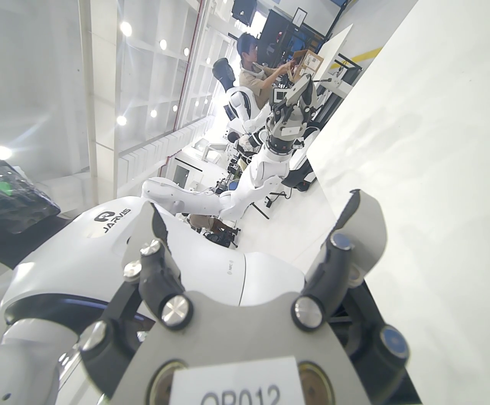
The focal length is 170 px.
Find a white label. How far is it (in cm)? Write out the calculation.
Position in the image: (271, 381)
Endpoints: (173, 380), (299, 380)
Span in pixels = 299 - 173 = 126 px
True span ~ 3.5 cm
Distance = focal length * true span / span in pixels = 170 * 3.5 / 126 = 4.7 cm
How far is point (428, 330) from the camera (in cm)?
16.7
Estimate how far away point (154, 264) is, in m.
0.073
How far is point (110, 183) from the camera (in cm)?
324.2
